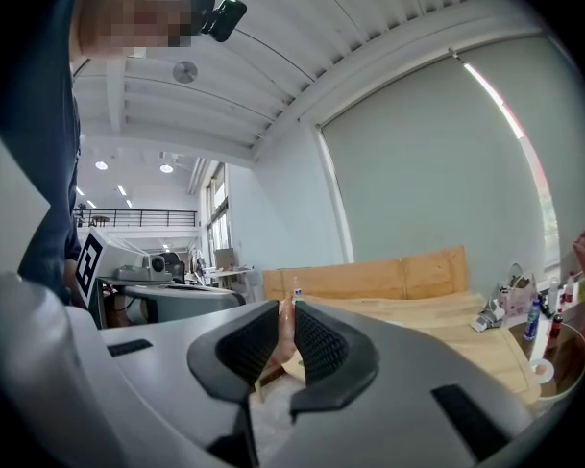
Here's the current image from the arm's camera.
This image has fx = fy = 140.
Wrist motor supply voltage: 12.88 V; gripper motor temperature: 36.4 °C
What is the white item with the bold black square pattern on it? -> It is a printed marker tag.
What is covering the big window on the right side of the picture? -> It is a pale grey-green roller blind.
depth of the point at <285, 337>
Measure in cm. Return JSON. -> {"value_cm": 10}
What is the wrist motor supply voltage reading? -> The wrist motor supply voltage is 12.88 V.
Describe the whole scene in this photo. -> A wide-angle view looks past a gripper's dark jaws toward a light wooden work surface in a bright, white-ceilinged indoor space. A person in dark clothing is at the left, and a large window with a pale blind is on the right. Further back there are work areas and a railed upper level.
